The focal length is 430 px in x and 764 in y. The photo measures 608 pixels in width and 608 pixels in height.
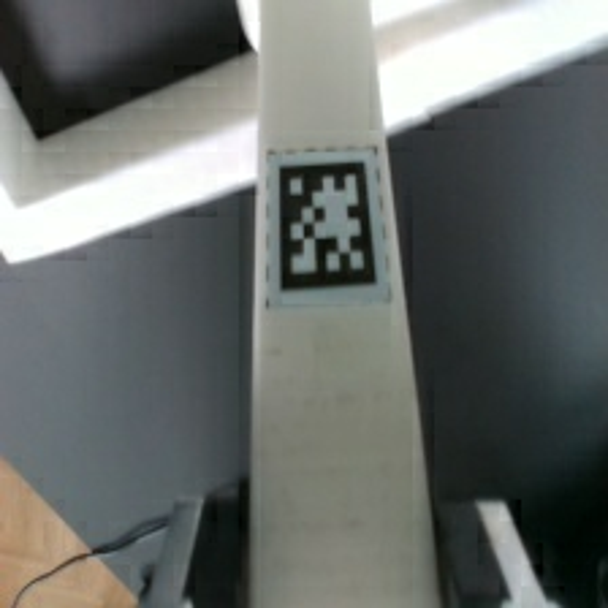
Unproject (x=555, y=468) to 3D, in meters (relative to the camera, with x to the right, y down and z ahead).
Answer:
(0.256, 0.099, 0.447)

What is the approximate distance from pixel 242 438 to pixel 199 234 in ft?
0.468

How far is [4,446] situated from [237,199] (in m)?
0.255

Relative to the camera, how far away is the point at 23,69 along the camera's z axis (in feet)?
0.710

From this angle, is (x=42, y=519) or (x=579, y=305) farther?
(x=42, y=519)

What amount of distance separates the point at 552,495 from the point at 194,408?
0.390m

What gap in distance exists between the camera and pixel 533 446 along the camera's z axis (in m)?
0.423

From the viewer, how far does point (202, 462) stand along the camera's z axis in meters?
0.393

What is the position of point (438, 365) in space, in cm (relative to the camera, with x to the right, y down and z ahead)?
(10.6, 3.0, 35.1)

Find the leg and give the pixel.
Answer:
[329, 408]

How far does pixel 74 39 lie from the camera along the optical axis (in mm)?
212

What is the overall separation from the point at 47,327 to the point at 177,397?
0.314ft

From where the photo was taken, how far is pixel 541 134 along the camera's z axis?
25.7cm

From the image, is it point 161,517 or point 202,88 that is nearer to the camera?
point 202,88

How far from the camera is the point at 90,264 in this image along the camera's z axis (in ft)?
0.911

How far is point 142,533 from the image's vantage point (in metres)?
0.446

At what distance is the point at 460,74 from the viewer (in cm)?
20.5

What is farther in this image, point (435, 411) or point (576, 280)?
point (435, 411)
